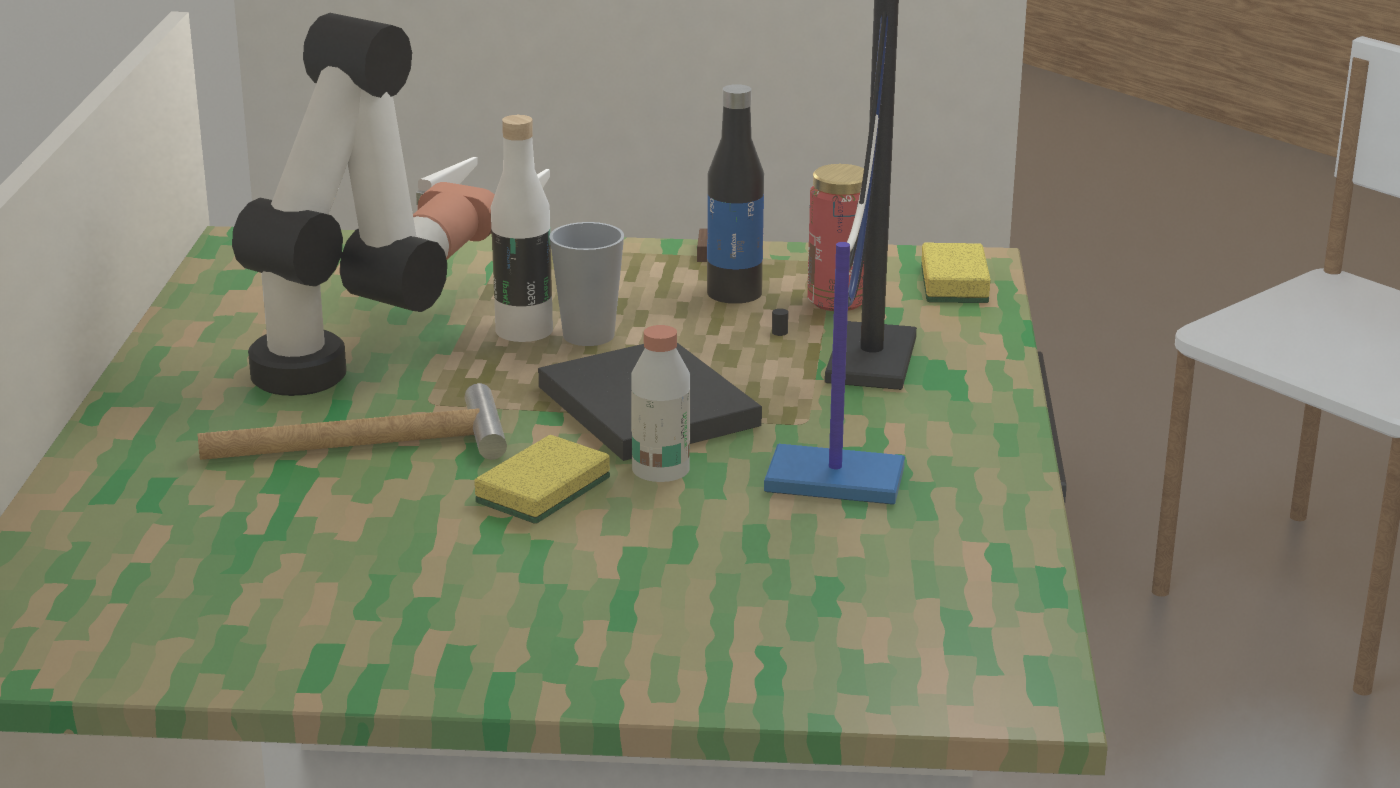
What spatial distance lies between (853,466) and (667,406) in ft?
0.59

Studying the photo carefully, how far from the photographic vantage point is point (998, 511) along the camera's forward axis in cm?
197.3

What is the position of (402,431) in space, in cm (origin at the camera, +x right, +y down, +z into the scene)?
(-27.8, 3.5, 207.4)

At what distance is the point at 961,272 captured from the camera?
94.22 inches

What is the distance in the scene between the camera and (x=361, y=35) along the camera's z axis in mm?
2138

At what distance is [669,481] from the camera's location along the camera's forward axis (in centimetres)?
202.2

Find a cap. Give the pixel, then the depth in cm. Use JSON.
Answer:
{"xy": [780, 322], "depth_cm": 230.4}

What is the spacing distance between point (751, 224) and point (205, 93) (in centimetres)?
384.2

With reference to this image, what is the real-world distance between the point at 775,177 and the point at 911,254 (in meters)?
0.31

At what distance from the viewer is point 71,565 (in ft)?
6.17

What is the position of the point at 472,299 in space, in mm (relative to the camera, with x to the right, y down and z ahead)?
(-246, -102, 2394)

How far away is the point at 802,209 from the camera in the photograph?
278.6 centimetres

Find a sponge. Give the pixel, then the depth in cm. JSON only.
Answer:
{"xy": [955, 273], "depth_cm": 239.1}

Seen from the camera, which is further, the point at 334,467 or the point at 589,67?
the point at 589,67

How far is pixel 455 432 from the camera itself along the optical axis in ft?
6.84

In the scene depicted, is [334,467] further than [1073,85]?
No

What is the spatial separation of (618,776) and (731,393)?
3.778 ft

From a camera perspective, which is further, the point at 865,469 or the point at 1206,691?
the point at 1206,691

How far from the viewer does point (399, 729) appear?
66.36 inches
